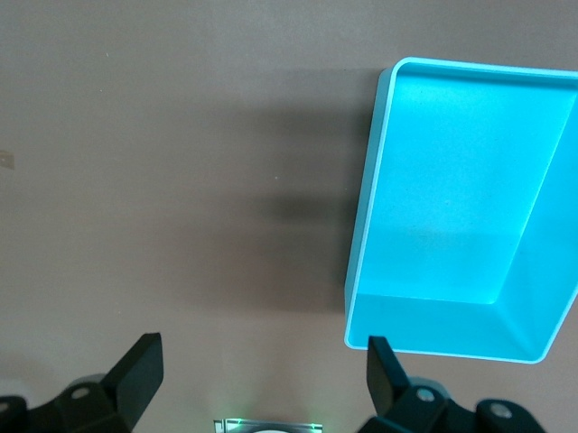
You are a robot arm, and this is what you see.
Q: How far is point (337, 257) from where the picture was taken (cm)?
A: I'd estimate 48.1 cm.
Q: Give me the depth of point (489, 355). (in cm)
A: Roughly 41.2 cm from the viewpoint.
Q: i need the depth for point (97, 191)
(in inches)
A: Roughly 18.0 in from the viewpoint.
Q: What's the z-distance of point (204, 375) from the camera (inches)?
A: Looks like 23.1 in.
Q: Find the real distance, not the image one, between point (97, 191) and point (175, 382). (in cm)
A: Just about 35.1 cm.
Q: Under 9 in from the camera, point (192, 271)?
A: nope
